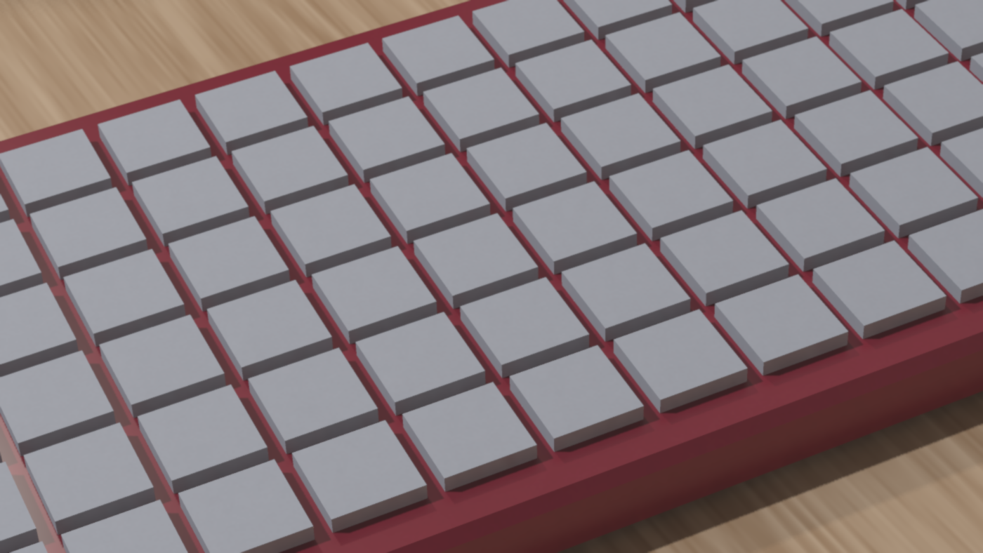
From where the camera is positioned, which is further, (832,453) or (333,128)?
(333,128)

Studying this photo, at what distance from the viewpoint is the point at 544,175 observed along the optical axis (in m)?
0.439

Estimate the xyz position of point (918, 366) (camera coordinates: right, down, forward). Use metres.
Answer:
(0.070, 0.015, 0.405)

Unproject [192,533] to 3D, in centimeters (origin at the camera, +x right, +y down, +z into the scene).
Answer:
(-4.6, 4.0, 38.1)

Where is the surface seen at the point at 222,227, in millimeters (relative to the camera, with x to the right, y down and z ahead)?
(-47, -9, 431)

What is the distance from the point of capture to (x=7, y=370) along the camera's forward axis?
40.8 cm

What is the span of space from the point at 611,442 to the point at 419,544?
0.036 m

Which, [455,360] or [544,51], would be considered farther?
[544,51]

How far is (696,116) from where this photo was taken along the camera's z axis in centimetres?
45.0

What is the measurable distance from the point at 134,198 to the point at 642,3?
0.107 metres

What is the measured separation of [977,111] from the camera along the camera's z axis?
0.449m

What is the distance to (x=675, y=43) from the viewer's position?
18.40 inches

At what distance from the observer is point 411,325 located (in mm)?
410

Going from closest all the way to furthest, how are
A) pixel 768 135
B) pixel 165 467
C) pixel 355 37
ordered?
pixel 165 467
pixel 768 135
pixel 355 37

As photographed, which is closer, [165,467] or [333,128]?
[165,467]

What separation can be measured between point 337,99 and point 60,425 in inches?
3.68

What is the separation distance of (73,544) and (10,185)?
9.4 centimetres

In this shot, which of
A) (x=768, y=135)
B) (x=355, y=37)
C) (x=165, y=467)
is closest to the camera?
(x=165, y=467)

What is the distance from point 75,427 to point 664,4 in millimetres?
150

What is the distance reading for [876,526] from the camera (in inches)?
15.60

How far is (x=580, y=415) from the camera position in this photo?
0.393 m

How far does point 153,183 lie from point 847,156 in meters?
0.124

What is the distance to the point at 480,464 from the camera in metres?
0.386
